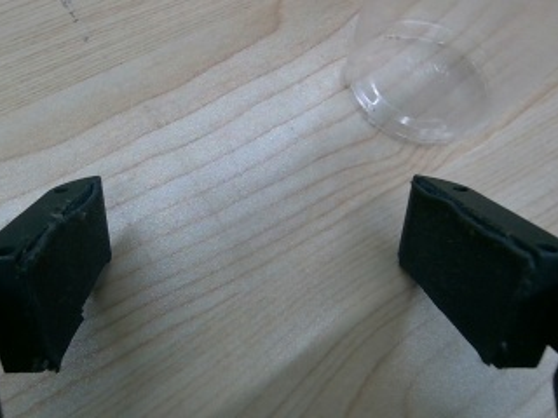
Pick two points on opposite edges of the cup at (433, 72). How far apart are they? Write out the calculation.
True size ≈ 7.3 cm
Edges: (344, 72), (551, 72)
Apparent size = 551 - 344 = 207 px
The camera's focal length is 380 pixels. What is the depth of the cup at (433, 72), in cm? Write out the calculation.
Depth = focal length * true size / apparent size = 380 * 7.3 / 207 = 13.4 cm
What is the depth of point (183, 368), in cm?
9.0
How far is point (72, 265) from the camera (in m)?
0.074
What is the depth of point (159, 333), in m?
0.093
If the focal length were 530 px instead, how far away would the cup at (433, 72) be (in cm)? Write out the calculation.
Depth = focal length * true size / apparent size = 530 * 7.3 / 207 = 18.7 cm
